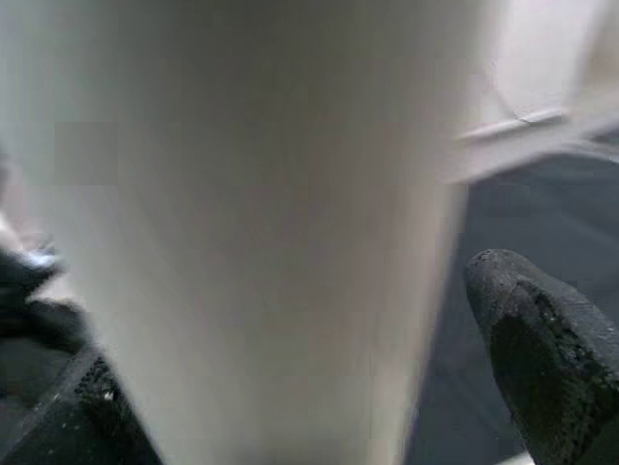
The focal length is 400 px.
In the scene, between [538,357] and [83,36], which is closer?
[83,36]

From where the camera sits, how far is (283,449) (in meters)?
0.066

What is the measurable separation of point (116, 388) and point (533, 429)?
0.231 ft

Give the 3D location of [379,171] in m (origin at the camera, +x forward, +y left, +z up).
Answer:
(0.048, -0.008, 0.007)

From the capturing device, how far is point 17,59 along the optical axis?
41mm

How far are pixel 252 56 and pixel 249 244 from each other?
0.071ft

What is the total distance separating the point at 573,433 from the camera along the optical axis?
6.1cm

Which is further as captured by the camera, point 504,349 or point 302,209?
point 504,349

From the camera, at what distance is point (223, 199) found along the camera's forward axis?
0.154 feet

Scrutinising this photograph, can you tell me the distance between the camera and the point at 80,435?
2.40 inches

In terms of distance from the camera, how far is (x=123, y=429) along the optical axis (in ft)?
0.215

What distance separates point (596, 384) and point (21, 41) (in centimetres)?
8.3

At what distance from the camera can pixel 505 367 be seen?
76mm

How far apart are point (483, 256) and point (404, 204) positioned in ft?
0.172

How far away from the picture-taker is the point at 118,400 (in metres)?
0.064

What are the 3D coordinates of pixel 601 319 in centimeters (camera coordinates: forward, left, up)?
(6.7, -4.8, -1.4)

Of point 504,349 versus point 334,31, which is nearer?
point 334,31

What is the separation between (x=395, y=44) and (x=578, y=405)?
0.058 m

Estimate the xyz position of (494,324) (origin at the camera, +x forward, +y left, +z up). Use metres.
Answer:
(0.080, -0.037, -0.018)

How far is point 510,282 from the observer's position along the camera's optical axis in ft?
0.256

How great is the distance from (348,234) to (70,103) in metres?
0.035
